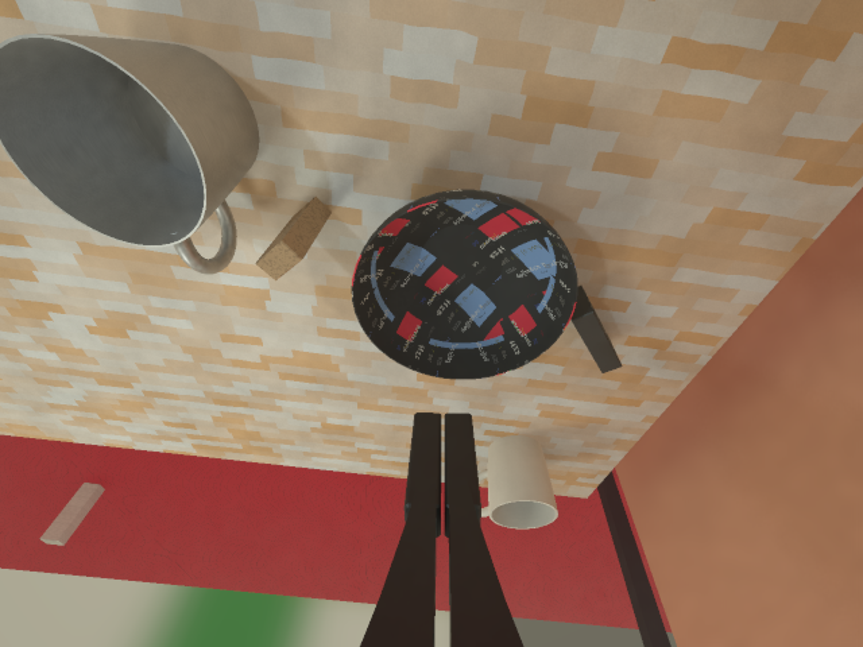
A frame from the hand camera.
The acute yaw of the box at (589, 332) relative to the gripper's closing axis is 56 degrees.
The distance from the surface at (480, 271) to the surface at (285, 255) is 15.1 cm.
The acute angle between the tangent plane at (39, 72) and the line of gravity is 5 degrees.
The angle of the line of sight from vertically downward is 40 degrees.
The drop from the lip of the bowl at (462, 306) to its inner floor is 5.7 cm.
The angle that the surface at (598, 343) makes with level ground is 0 degrees.
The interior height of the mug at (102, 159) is 8.1 cm.
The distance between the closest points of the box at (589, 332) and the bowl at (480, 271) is 1.8 cm.
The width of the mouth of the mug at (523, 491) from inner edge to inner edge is 7.1 cm.
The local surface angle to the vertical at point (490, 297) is 60 degrees.
